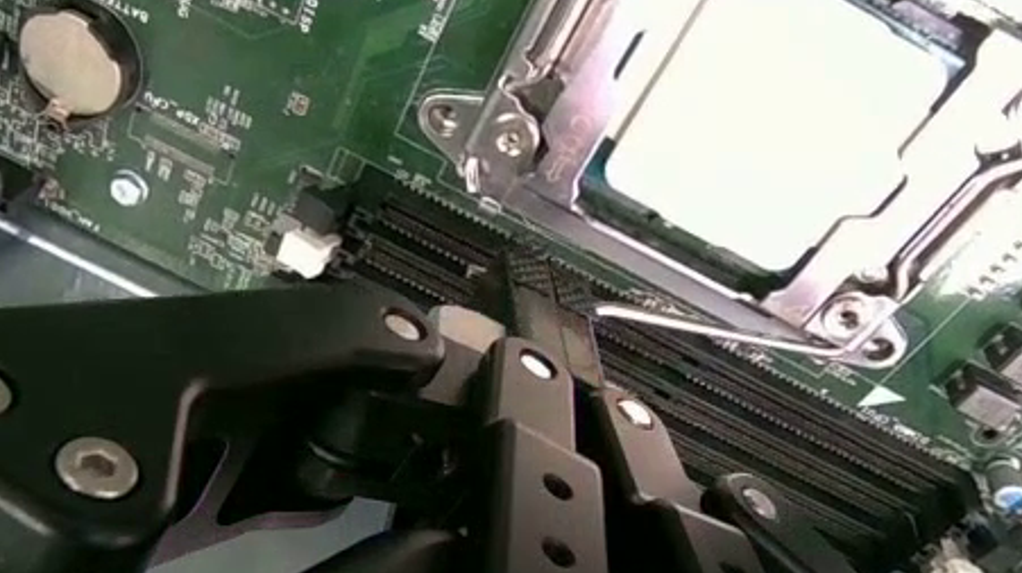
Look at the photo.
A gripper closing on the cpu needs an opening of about 4.3 cm.
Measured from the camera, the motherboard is 16.2 cm away.
